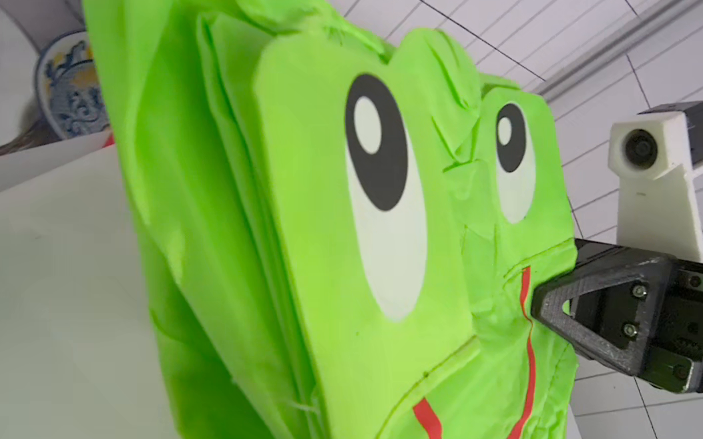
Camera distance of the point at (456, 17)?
25.9 inches
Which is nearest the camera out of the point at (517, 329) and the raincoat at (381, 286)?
The raincoat at (381, 286)
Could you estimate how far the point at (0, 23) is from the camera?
13.9 inches
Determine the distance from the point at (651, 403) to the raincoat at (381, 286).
32.2 inches
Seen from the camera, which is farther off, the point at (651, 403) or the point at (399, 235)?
The point at (651, 403)
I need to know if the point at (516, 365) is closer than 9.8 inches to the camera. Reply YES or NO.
YES
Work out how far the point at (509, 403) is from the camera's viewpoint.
6.9 inches
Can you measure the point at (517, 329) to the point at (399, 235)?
4.2 inches
